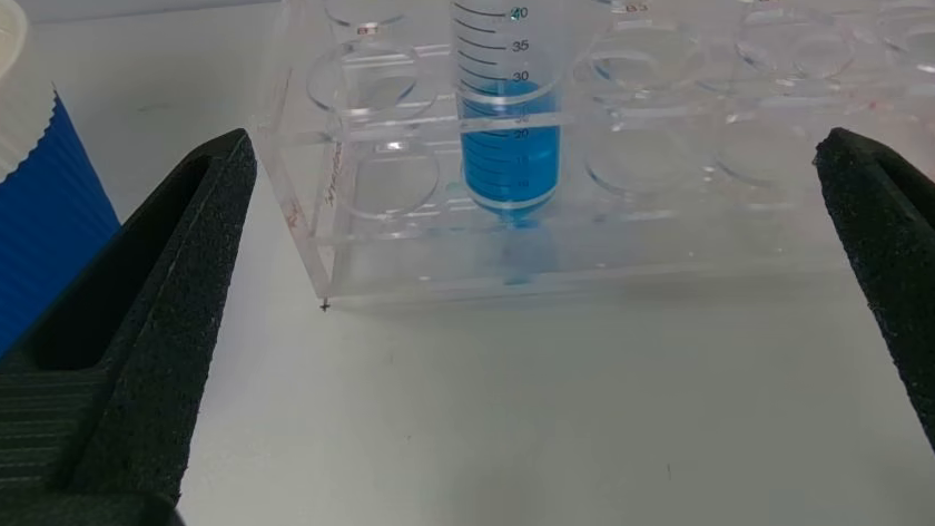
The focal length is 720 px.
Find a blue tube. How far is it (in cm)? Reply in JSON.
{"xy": [507, 56], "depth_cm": 17.1}
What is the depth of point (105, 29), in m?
0.38
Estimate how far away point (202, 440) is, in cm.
21.6
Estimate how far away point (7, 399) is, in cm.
6.9
